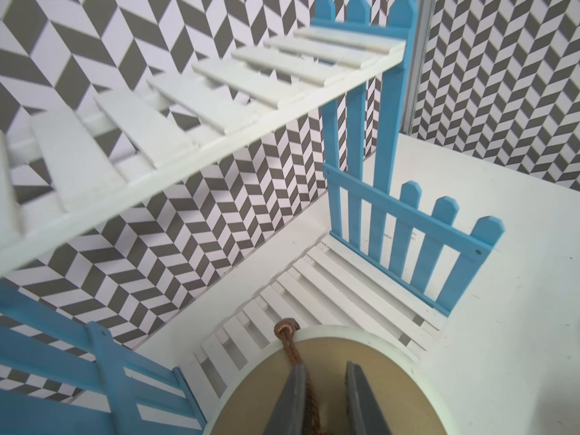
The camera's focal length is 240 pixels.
Depth order question: does pixel (540, 390) come after pixel (110, 170) going away from the camera? (yes/no)
Answer:
Yes
Pixel (397, 40) from pixel (110, 170), distance (millimetres)? Leave out the unit.
Answer:
202
Say whether pixel (195, 349) is located less than 200mm from the camera that shot this. (yes/no)
Answer:
No
Please give distance of pixel (195, 349) from pixel (455, 29). Give it in millimetres. Leave out the unit.
Answer:
730
Of pixel (336, 69) and pixel (455, 29), which one is farther from the camera?
Answer:
pixel (455, 29)
From the camera, how far is pixel (559, 96) (millimetres)? Leave out the unit.
Answer:
421
Depth estimate for pixel (397, 40), please. Give it in millimetres. Leave out the unit.
Answer:
184
